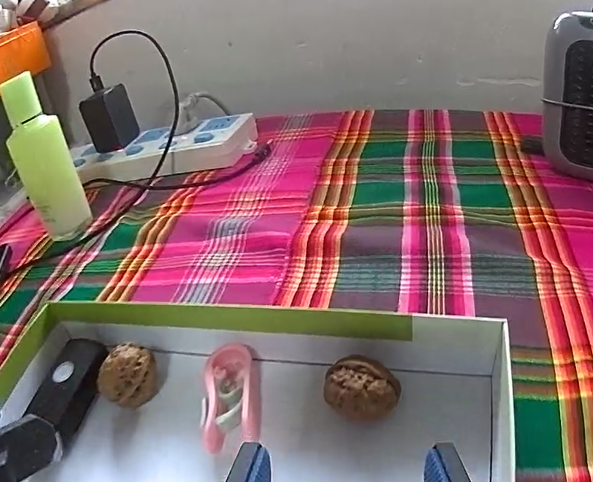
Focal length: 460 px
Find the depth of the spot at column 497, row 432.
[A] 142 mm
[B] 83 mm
A
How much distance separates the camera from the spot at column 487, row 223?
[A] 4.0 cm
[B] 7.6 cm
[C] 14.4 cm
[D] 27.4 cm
D
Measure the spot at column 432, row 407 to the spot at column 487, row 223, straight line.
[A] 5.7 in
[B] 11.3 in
A
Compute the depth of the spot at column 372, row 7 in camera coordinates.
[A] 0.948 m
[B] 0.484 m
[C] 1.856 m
B
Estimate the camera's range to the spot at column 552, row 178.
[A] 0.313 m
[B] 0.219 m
A
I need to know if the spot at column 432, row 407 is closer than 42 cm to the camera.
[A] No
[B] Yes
B
